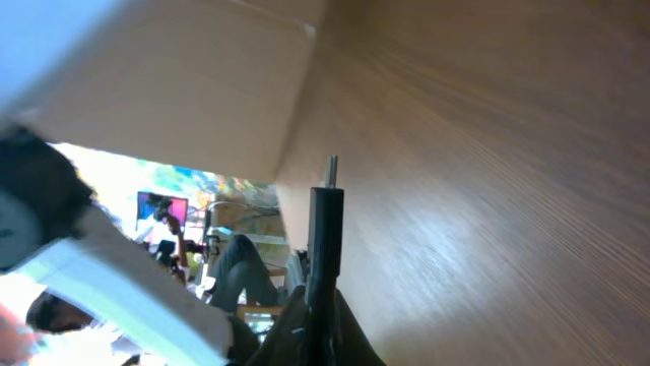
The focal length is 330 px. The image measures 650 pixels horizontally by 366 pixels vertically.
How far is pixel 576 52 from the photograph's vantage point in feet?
0.67

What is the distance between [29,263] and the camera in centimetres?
24.0

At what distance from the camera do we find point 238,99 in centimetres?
75.6

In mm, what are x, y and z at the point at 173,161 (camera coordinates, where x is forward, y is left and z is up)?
(795, 360, 50)

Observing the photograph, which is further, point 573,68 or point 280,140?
point 280,140

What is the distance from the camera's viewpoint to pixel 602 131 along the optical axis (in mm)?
183

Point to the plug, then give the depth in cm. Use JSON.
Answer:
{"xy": [325, 220], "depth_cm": 8.5}

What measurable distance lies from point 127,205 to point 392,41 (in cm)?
245.2

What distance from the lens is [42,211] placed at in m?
0.23

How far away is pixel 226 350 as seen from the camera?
336 mm

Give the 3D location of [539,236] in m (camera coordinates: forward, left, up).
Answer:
(0.206, -0.137, -0.034)

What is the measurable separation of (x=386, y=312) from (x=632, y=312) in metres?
0.21

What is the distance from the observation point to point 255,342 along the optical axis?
1.265 feet

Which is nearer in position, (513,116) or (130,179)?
(513,116)

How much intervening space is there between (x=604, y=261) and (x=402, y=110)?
240mm

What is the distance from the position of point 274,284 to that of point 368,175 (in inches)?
61.02

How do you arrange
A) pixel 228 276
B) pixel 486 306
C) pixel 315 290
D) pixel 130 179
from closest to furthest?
pixel 315 290
pixel 486 306
pixel 228 276
pixel 130 179

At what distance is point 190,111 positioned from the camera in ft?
2.44
